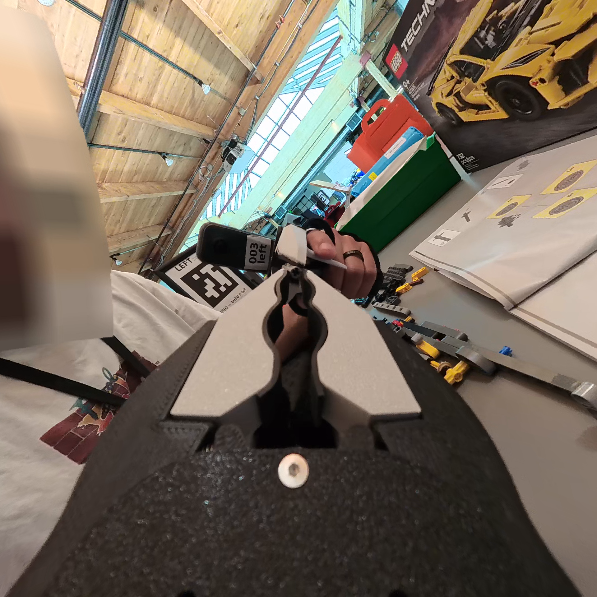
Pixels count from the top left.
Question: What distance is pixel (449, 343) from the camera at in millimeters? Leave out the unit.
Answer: 212

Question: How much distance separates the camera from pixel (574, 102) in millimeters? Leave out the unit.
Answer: 272

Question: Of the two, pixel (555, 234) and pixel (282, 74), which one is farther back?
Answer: pixel (282, 74)

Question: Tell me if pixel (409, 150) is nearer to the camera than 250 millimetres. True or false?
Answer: false

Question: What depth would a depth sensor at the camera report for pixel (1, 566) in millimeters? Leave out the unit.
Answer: 201

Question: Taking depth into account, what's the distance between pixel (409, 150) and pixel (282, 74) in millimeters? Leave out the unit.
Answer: 5320

